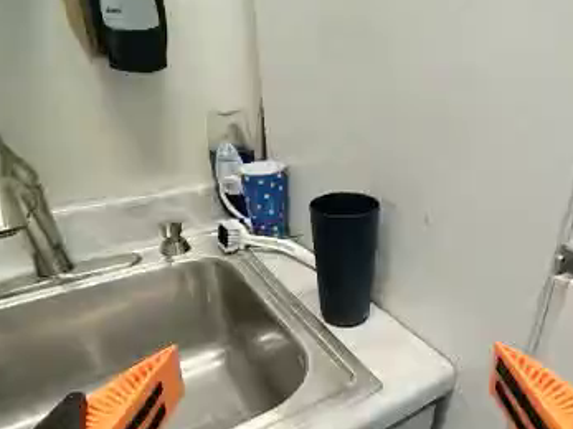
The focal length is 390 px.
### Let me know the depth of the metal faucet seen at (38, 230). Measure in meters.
0.580 m

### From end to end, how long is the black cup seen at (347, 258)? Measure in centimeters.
18.1 cm

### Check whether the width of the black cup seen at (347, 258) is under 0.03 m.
no

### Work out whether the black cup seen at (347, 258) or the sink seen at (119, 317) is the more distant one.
the sink

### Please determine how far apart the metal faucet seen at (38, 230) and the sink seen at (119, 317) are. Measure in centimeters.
18.6 cm

